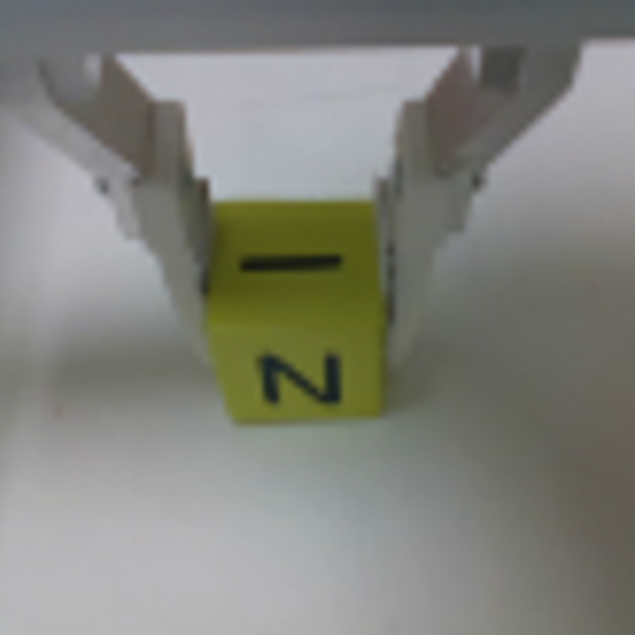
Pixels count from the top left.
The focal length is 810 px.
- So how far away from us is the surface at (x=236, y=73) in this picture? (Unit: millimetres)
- 246 millimetres
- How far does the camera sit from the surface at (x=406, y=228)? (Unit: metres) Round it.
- 0.15 metres
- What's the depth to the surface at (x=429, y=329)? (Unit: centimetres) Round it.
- 19 centimetres
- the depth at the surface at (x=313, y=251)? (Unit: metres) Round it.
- 0.17 metres
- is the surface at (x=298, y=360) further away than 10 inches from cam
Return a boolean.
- false
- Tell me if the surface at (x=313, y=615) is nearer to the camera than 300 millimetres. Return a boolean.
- true
